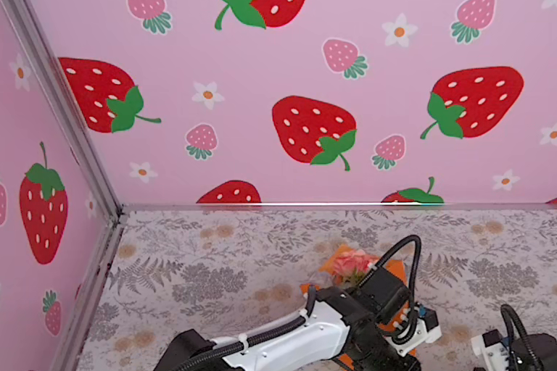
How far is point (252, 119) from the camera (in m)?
1.106
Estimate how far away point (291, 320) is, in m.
0.603
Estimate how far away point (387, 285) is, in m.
0.750
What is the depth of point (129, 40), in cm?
95.5
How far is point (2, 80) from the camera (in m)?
0.907
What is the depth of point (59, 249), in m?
1.055
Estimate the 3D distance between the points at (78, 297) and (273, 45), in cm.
66.4
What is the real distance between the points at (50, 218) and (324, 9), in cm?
64.9
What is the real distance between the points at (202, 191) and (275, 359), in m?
0.776
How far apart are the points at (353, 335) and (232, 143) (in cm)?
64.4
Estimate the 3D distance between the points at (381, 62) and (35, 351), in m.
0.859
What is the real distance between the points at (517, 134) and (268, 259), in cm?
59.7
